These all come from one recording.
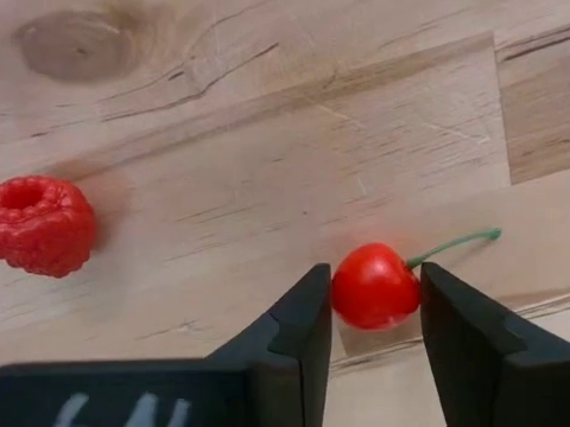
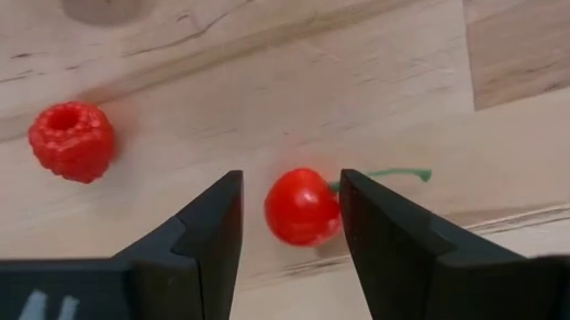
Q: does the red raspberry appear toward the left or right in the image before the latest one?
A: left
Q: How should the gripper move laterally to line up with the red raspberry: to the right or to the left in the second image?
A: left
